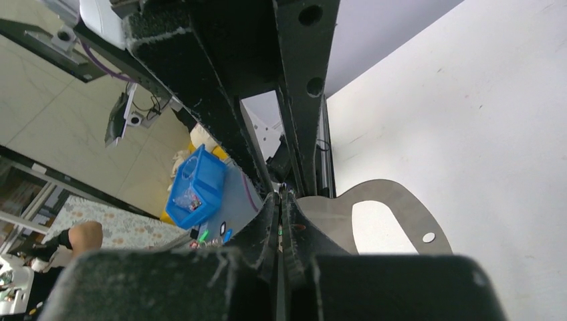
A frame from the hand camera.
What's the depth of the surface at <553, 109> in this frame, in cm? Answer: Approximately 35.6 centimeters.
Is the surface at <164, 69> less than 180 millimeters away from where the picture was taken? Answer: Yes.
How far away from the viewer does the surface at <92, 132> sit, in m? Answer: 2.565 meters, roughly.
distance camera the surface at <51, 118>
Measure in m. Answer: Estimated at 2.392 meters.
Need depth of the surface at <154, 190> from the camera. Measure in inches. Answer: 108.8 inches or so.
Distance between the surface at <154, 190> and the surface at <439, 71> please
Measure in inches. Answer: Close to 108.1 inches.
